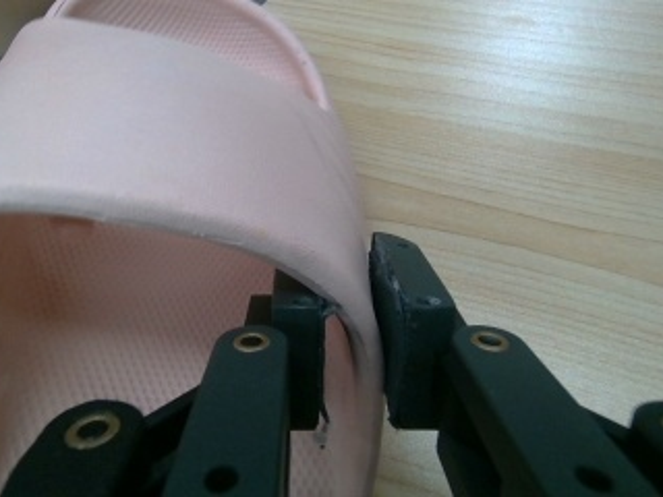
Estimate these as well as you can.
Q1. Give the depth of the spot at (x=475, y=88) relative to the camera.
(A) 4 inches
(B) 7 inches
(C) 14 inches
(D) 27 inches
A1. (B)

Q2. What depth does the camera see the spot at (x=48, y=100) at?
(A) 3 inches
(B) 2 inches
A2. (A)

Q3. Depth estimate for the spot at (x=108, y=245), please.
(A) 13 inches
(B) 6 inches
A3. (B)

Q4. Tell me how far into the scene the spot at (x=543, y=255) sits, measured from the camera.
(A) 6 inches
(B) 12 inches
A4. (A)

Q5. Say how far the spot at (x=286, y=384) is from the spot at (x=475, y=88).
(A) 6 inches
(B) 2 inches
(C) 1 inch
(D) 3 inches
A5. (A)

